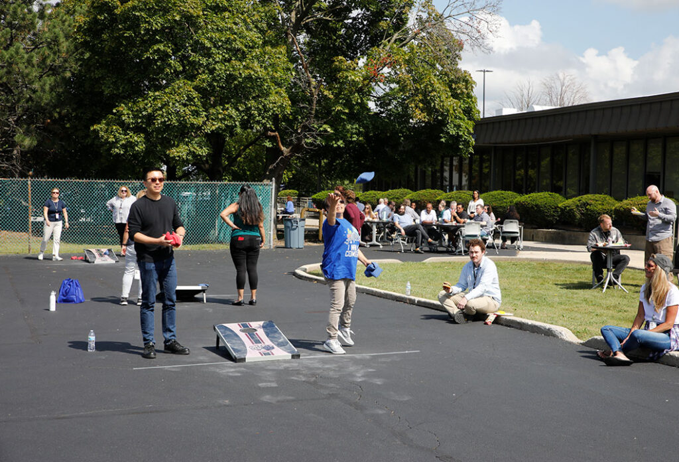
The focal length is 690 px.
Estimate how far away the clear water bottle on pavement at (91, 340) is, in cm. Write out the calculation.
Opposite edges: (91, 329), (91, 352)
Actual size ≈ 26.2 cm
Apparent size = 352 − 329 = 23 px
Depth = focal length × actual size / apparent size = 690 × 26.2 / 23 = 786.0 cm
